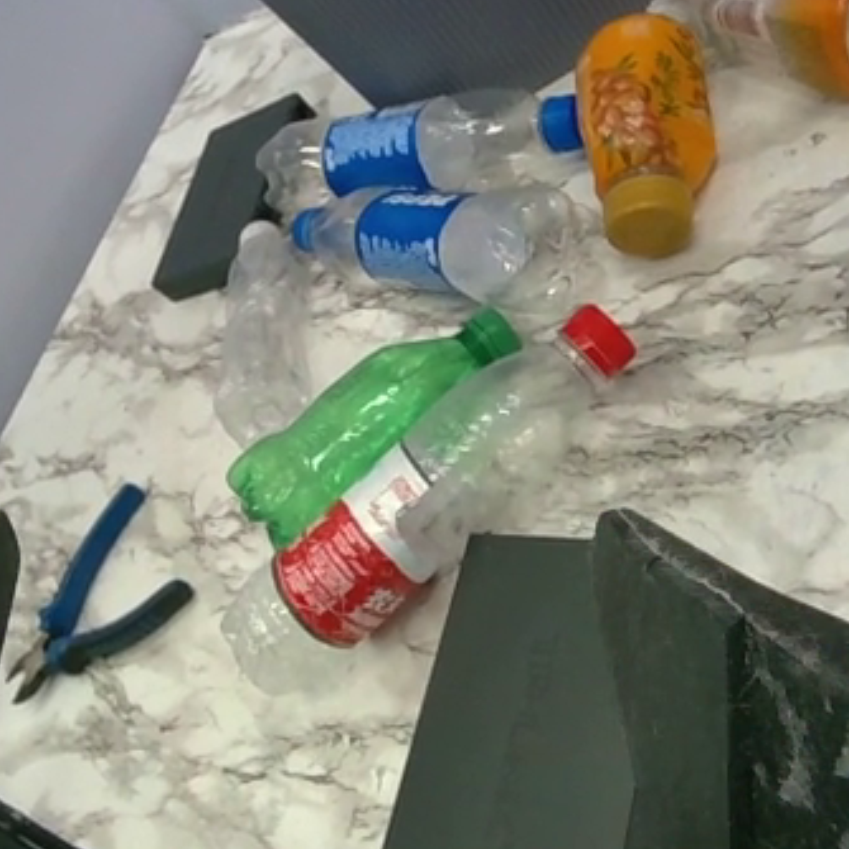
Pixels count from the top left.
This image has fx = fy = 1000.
Is it false or true that the orange bottle @ (642, 72) lies on the side of the green plastic bottle @ (305, 465) opposite the left?
True.

Imagine looking back at the camera from the far side of the scene. Would the orange bottle @ (642, 72) be on your right or left compared to the green plastic bottle @ (305, 465)?
Left.

Suppose the picture is drawn on a screen starting at its top row. Which shows up first, the green plastic bottle @ (305, 465) or the orange bottle @ (642, 72)?
The orange bottle.

